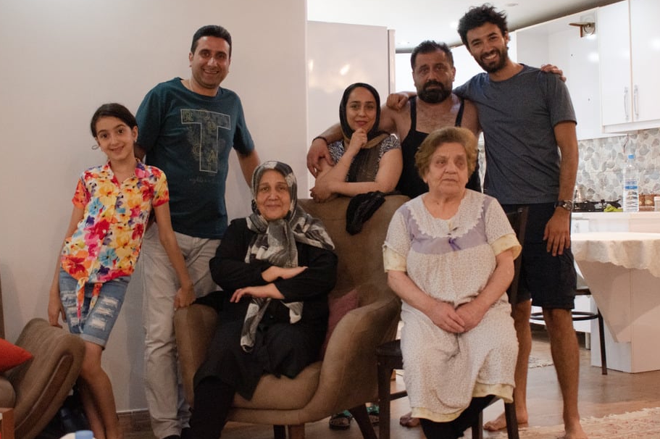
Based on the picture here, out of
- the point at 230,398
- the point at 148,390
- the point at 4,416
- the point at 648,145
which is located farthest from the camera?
the point at 648,145

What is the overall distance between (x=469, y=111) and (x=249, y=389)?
151 centimetres

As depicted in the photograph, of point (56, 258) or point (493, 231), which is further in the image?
point (56, 258)

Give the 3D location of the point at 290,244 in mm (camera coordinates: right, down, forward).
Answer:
(-154, 96, 3132)

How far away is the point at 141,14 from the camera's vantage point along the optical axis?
12.3ft

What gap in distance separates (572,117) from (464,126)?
44 cm

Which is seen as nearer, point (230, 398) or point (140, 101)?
point (230, 398)

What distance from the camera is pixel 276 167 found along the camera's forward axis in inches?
124

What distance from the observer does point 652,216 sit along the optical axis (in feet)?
16.5

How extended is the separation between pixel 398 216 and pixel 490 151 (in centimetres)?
73

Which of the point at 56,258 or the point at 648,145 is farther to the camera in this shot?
the point at 648,145

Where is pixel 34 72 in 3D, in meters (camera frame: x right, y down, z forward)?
(-1.31, -0.65, 3.60)

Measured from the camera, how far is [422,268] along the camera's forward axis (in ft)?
9.20

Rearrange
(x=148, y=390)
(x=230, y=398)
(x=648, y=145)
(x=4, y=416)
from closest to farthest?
(x=4, y=416) → (x=230, y=398) → (x=148, y=390) → (x=648, y=145)

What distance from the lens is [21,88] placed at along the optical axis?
11.8ft

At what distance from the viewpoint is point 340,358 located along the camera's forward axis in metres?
2.74

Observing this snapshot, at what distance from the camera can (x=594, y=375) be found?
4.66 meters

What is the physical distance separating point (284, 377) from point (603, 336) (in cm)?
262

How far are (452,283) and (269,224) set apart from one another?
2.57 feet

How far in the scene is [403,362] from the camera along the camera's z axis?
2.69 metres

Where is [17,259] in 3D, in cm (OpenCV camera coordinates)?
(-136, 18, 357)

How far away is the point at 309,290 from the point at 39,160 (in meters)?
1.45

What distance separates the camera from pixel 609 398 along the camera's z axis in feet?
13.3
